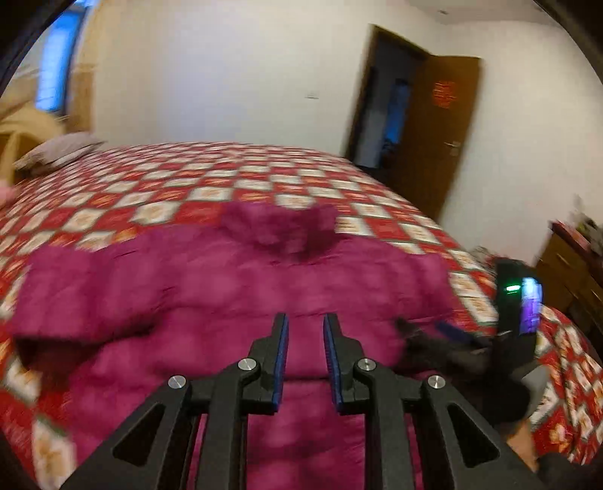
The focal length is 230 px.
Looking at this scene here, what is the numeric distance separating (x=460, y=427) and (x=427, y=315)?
0.817ft

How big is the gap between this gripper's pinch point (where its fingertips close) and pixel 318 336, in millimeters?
78

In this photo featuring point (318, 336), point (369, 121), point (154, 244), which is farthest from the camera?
point (369, 121)

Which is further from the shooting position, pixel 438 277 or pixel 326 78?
pixel 326 78

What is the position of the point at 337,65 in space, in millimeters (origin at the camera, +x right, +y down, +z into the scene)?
(323, -1874, 1645)

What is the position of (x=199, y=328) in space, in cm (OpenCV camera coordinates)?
(-8.8, 5.8, 17.6)

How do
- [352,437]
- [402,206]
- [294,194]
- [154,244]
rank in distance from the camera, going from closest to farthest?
[352,437] → [154,244] → [294,194] → [402,206]

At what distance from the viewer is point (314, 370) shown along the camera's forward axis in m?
0.165

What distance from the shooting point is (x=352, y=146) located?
3.758m

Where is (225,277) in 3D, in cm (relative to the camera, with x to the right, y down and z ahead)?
(-8.6, 1.9, 24.3)

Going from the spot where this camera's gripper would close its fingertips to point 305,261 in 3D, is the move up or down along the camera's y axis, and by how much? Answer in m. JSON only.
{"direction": "up", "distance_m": 0.032}

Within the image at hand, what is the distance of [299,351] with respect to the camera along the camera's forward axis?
18.1 centimetres

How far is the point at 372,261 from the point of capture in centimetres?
32.8

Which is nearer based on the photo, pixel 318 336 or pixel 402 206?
pixel 318 336

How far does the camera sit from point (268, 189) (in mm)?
558

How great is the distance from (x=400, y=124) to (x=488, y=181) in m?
2.680

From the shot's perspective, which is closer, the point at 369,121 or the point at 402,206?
the point at 402,206

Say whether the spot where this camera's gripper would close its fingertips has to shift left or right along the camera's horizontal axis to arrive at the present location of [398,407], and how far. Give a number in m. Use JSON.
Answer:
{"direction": "right", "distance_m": 0.028}

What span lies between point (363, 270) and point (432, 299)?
4.09 inches

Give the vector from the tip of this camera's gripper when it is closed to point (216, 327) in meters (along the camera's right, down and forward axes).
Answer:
(-0.075, 0.023, 0.052)

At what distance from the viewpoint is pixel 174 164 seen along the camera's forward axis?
0.656 m

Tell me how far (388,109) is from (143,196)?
4470 millimetres

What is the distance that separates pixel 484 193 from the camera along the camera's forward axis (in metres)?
1.542

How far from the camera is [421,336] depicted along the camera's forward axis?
7.06 inches

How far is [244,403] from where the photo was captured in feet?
0.205

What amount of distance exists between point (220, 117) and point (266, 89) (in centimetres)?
48.9

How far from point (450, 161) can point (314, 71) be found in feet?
5.122
